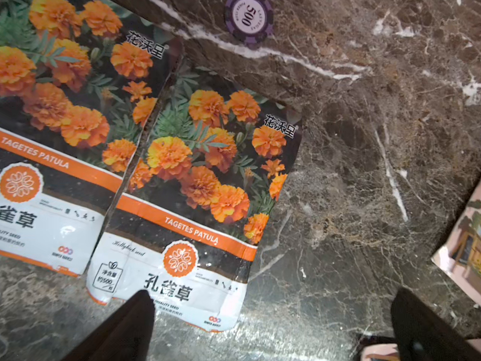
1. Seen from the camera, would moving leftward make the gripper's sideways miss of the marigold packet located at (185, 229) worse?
no
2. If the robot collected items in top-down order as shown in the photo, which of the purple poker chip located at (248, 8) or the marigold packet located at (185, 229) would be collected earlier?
the purple poker chip
